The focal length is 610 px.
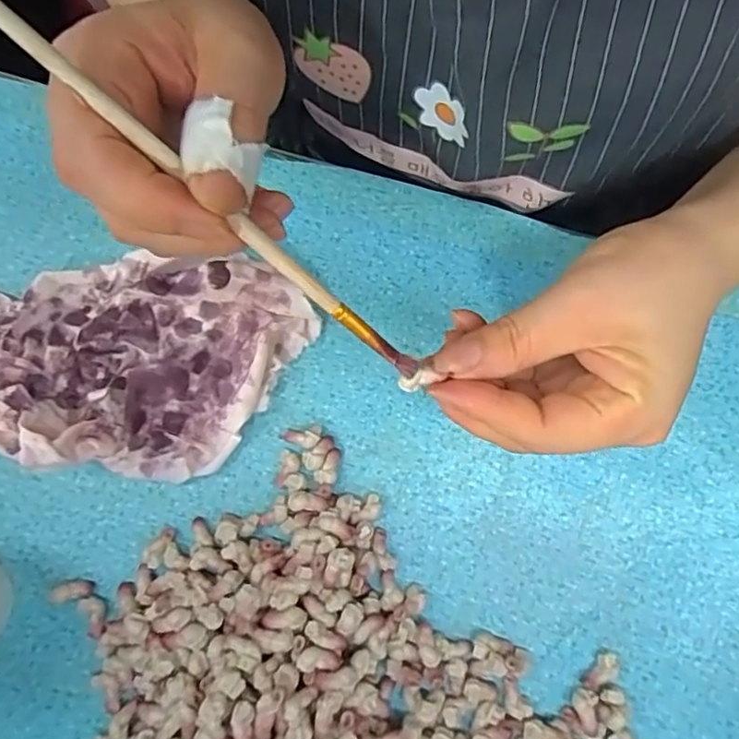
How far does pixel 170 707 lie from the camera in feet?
0.93

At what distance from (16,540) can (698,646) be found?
344mm

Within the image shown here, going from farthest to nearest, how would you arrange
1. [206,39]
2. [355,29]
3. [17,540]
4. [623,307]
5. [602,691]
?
[17,540] → [602,691] → [355,29] → [623,307] → [206,39]

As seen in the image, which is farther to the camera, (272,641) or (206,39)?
(272,641)

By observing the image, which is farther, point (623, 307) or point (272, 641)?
point (272, 641)

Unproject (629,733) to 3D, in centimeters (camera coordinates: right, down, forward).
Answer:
(12.0, 16.6, 28.9)

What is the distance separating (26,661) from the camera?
1.030 feet

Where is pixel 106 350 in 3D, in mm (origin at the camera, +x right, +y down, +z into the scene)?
(-135, -11, 319)

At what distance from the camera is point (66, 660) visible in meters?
0.31

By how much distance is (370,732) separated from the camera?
0.936 feet

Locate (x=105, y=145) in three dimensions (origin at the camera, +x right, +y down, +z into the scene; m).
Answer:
(-0.070, -0.060, 0.161)

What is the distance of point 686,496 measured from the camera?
305mm

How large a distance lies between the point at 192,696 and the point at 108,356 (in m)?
0.16

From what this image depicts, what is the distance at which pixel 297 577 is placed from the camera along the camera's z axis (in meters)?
0.29

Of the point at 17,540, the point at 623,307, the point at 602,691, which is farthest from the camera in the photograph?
the point at 17,540

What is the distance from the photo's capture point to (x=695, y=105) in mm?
251

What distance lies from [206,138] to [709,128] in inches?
9.49

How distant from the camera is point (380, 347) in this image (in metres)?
0.22

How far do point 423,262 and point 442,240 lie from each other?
0.65 inches

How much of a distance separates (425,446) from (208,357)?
0.409ft

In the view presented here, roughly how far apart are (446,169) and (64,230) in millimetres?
219

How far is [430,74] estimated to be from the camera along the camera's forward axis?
10.62 inches
